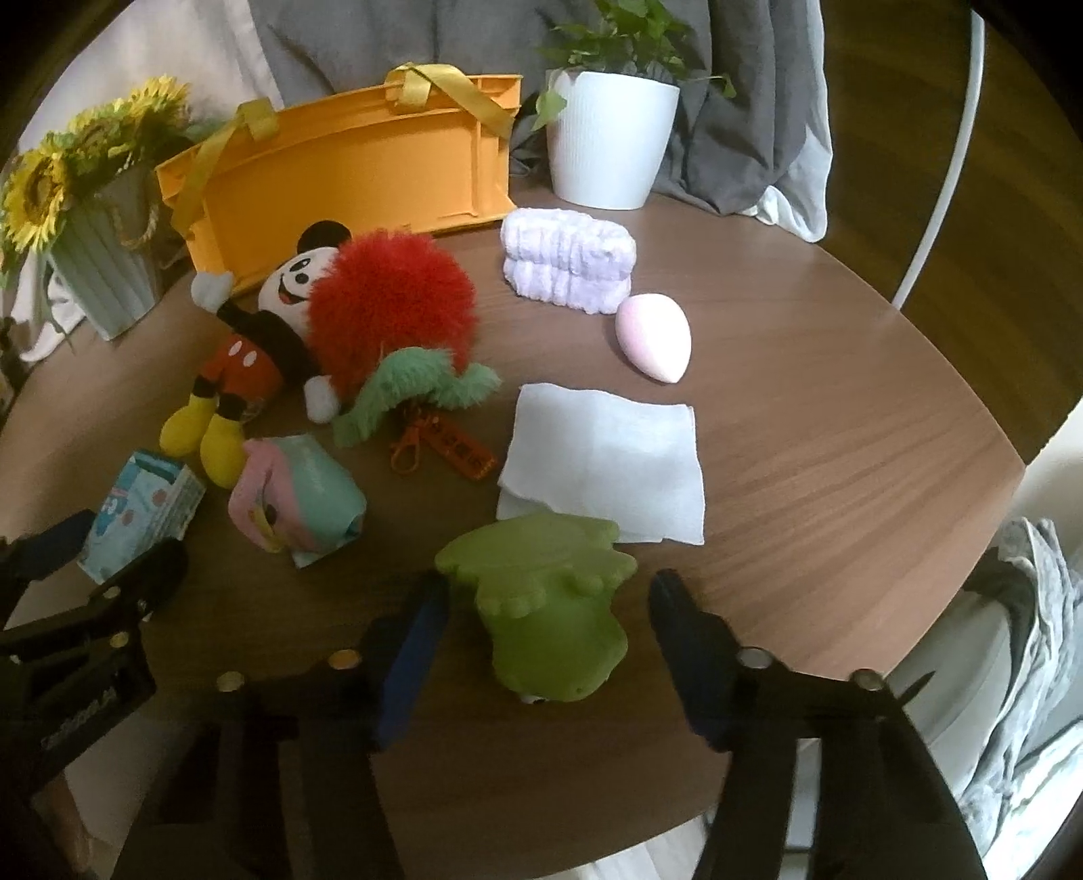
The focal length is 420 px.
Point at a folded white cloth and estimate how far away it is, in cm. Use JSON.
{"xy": [602, 468], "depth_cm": 16.7}
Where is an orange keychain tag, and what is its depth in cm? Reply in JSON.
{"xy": [447, 447], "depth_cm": 16.9}
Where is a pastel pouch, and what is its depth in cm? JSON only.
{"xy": [298, 501], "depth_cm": 10.9}
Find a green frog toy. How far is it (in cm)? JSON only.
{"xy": [548, 603], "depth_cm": 10.1}
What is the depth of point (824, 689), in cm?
6.1
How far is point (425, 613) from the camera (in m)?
0.09
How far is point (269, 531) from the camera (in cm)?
11.0
